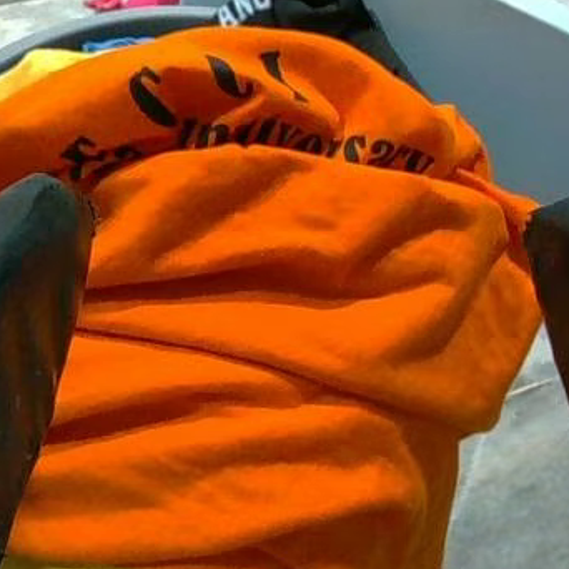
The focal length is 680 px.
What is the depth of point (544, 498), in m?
0.87
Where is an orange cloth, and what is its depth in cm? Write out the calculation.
Location: (311, 311)
Endpoints: (85, 564), (170, 37)
Size in pixels = sqrt((170 - 85)**2 + (564 - 37)**2) = 534 px
Actual size ~ 17.5 cm
Distance from the camera = focal length * actual size / size in pixels = 680 * 17.5 / 534 = 22.3 cm
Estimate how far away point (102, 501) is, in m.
0.21
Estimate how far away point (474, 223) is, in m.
0.27
